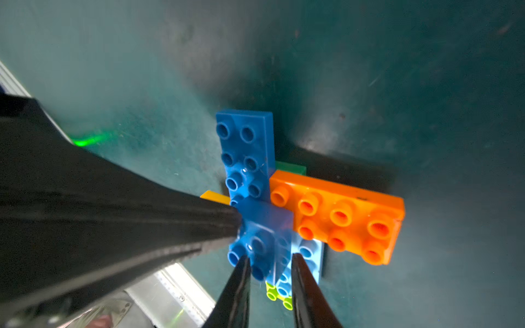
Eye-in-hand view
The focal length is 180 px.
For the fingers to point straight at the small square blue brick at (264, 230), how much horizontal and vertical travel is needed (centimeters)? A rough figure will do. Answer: left by 0cm, up by 2cm
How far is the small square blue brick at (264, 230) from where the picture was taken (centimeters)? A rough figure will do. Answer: 9cm
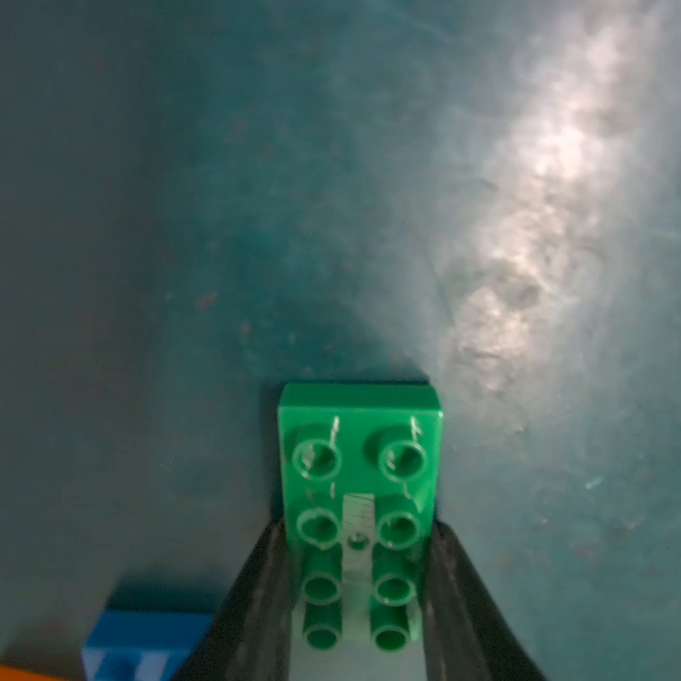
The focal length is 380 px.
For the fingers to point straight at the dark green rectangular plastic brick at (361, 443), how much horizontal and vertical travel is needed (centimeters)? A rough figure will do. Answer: left by 0cm, up by 4cm
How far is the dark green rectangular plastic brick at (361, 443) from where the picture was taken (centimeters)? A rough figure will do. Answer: 7cm
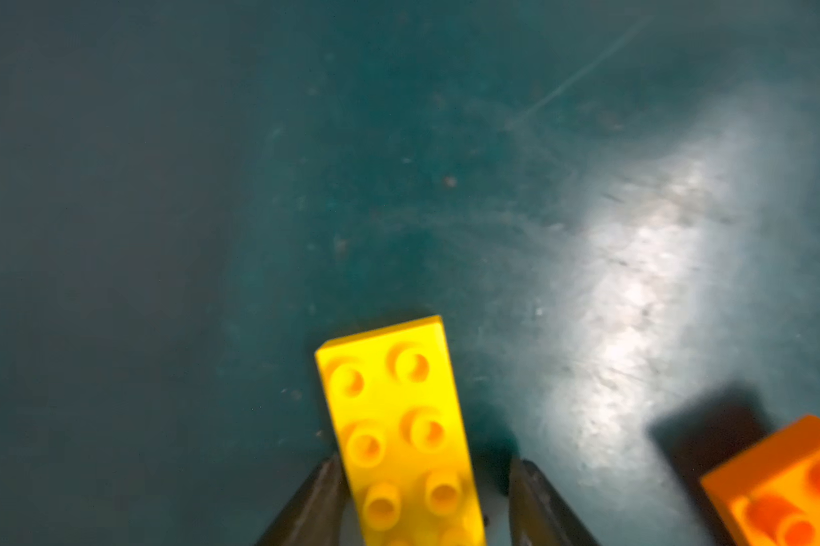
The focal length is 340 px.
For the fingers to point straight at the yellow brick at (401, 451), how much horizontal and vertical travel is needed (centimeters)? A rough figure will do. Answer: left by 1cm, up by 2cm
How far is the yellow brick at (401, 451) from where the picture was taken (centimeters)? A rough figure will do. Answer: 8cm
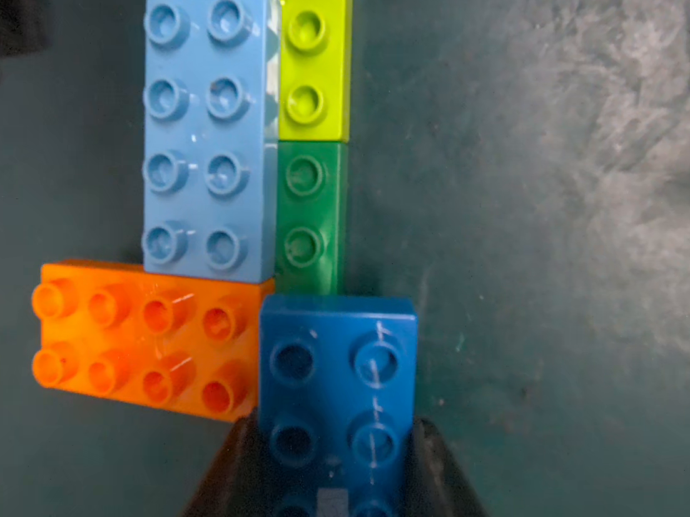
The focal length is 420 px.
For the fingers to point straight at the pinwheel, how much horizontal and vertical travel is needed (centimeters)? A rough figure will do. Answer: left by 3cm, up by 6cm
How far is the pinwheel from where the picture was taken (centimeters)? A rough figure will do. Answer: 9cm
